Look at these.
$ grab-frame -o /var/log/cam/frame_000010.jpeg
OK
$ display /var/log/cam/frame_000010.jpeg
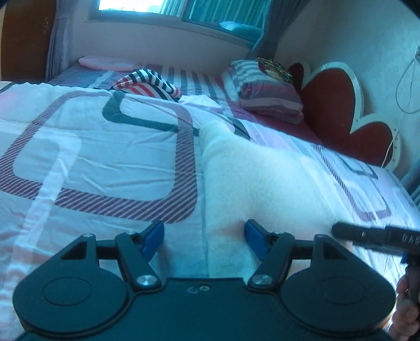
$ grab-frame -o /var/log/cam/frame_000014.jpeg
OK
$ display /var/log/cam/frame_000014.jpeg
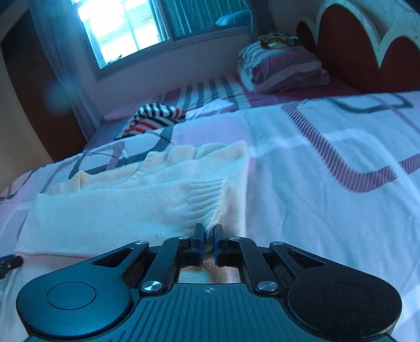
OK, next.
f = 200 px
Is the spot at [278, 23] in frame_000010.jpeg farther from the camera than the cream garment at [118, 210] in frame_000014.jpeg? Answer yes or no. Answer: yes
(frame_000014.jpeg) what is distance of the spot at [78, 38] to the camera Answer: approximately 118.6 centimeters
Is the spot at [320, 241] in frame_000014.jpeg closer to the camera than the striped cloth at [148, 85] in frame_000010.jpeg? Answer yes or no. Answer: yes
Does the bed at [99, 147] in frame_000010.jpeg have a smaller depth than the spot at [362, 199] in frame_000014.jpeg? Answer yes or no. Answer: no
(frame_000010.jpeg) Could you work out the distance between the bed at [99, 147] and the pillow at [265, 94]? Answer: approximately 118.2 centimeters
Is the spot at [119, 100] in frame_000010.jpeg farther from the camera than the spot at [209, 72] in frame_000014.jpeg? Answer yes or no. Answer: no
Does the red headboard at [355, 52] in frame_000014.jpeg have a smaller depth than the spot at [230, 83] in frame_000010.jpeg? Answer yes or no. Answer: yes
